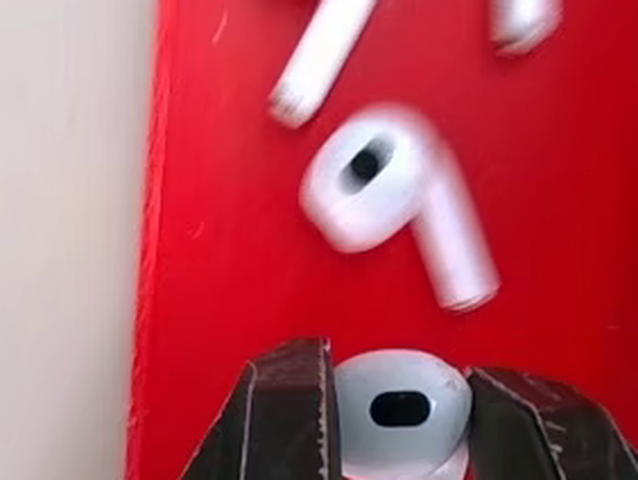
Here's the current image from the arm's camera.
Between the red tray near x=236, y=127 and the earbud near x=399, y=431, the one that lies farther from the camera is the red tray.
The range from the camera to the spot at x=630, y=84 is 13 cm.
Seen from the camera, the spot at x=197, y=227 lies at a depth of 13 cm.
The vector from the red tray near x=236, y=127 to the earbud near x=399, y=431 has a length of 5 cm.
